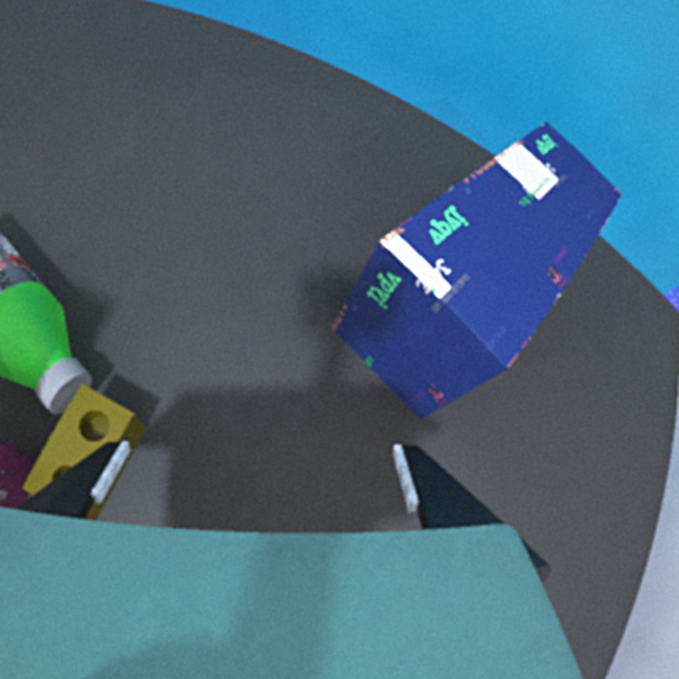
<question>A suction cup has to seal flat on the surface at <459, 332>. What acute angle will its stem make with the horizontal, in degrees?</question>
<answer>1 degree.</answer>
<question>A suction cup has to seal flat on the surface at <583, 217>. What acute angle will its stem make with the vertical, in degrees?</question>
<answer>0 degrees.</answer>
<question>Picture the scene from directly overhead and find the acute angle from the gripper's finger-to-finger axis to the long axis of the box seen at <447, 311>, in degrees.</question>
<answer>44 degrees.</answer>
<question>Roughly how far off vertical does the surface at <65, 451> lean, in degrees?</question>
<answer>90 degrees.</answer>
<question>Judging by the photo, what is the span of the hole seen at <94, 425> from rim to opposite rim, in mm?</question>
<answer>17 mm.</answer>
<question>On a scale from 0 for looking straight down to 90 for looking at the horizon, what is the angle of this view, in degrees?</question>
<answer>28 degrees.</answer>
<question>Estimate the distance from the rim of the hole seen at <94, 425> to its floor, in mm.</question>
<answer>14 mm.</answer>
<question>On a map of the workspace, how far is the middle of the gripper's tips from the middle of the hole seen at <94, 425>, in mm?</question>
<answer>80 mm.</answer>
